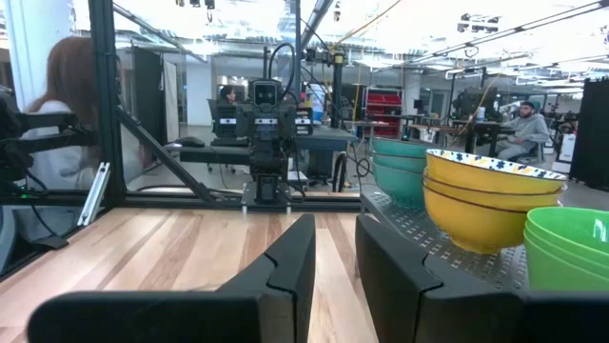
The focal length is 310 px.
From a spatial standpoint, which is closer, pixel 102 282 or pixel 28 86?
pixel 102 282

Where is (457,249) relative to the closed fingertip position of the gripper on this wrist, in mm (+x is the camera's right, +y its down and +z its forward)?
(134, 53, 184)

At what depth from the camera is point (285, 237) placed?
8.5 centimetres

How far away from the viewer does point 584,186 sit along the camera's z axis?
392.5 centimetres

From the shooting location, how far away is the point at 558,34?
14.870 feet

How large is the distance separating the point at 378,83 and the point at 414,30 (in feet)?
3.041

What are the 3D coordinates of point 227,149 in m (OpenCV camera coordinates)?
(-0.303, -0.098, 1.201)

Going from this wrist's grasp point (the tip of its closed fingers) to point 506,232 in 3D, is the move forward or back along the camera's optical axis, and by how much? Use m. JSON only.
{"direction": "forward", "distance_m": 0.148}

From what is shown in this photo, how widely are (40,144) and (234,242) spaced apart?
1.875ft

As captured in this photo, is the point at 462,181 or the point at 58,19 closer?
the point at 462,181

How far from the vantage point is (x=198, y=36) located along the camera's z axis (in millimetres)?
4506

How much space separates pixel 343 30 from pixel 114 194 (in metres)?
4.573

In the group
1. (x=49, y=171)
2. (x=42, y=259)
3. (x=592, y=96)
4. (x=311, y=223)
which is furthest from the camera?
(x=592, y=96)

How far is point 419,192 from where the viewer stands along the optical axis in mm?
385

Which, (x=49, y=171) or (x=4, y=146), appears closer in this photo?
(x=4, y=146)

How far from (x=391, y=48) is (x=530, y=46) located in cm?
208.5

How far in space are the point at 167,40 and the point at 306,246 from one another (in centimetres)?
515.7

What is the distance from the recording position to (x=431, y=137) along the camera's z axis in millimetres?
4679

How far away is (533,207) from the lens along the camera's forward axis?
0.812 feet

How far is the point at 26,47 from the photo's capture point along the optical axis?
2836mm

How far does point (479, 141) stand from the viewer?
14.113 feet

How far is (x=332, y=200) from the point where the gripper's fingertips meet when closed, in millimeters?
728

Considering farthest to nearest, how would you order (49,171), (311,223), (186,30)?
1. (186,30)
2. (49,171)
3. (311,223)

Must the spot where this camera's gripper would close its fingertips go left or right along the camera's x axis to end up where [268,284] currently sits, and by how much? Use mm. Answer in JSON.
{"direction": "left", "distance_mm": 18}

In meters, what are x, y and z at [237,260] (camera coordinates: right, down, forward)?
(-0.115, 0.145, 0.518)

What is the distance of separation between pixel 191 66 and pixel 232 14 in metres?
0.959

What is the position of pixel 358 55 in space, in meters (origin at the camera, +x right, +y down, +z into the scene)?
(0.817, -1.844, 4.796)
